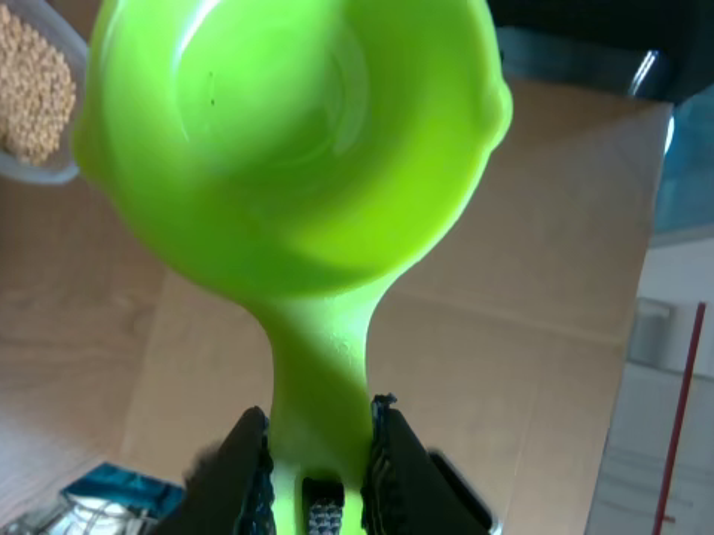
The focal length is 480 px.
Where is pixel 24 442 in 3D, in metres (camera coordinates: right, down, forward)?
(-0.390, 0.205, 0.539)

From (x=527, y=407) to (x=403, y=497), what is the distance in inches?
30.62

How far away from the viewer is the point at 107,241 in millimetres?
614

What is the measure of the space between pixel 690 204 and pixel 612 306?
2.054 m

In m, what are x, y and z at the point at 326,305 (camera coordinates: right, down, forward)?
(-0.005, 0.007, 0.085)

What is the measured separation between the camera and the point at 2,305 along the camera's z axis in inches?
17.70

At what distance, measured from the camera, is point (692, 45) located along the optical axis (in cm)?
78.1

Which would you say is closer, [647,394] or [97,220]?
[97,220]

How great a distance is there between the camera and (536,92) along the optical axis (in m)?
0.805

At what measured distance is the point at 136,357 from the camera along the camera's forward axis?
2.600 feet

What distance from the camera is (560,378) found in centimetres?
77.2

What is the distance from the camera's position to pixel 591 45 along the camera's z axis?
0.824 m

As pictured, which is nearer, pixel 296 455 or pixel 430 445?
pixel 296 455

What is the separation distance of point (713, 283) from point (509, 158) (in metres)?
1.751

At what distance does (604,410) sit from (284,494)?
0.810 meters

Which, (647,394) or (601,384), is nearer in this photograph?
(601,384)

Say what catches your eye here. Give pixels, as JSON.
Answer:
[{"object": "scoop", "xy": [296, 135]}]

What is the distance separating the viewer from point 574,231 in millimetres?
783
